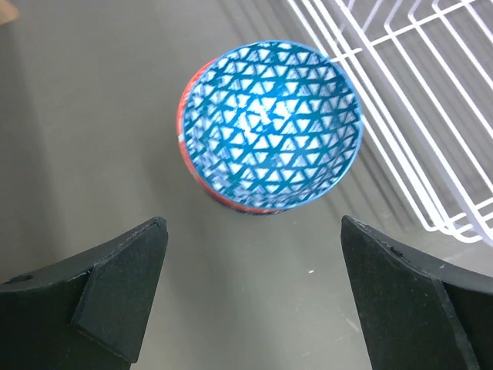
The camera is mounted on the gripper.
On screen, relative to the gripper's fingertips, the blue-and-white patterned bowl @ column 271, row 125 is higher.
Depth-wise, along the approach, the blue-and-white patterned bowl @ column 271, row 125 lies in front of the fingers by 11 cm.
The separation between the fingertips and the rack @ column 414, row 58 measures 30 cm.
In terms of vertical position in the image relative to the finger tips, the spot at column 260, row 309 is further down.
